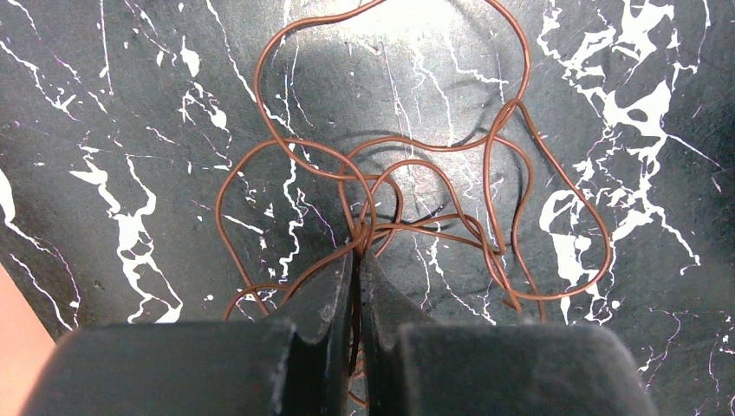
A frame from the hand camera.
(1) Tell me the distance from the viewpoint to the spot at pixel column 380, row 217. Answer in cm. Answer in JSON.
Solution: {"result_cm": 16.3}
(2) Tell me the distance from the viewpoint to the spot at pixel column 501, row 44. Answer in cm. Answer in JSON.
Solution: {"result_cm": 14.0}
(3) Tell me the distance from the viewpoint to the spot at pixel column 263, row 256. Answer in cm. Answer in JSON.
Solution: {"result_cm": 16.6}
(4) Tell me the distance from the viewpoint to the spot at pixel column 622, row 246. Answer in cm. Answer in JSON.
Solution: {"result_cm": 17.6}
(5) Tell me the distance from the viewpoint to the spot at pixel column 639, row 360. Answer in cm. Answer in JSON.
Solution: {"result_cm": 20.3}
